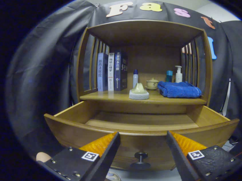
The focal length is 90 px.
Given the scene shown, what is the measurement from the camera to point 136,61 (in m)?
0.655

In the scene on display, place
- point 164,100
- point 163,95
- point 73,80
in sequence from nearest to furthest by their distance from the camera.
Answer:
point 164,100, point 163,95, point 73,80

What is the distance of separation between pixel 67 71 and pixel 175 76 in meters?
0.867

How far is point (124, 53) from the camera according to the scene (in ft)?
1.858

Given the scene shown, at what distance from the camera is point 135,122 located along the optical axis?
38.2 centimetres

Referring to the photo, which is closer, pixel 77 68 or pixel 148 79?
pixel 77 68

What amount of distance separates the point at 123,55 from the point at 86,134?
0.529 m

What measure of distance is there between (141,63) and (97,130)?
615 mm

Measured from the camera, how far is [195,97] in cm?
30.5

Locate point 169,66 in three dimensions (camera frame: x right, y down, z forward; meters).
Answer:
(0.338, -0.212, 0.594)

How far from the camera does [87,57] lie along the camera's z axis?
0.749 m

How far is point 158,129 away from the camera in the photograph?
0.305 meters

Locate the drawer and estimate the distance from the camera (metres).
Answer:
[142, 125], 0.353 metres

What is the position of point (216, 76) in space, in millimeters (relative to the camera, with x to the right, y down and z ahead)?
(851, -191, 508)

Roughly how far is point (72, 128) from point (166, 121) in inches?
14.57

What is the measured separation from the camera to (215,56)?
1.553 ft

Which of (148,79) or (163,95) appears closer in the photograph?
(163,95)

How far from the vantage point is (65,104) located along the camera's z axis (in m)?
0.682
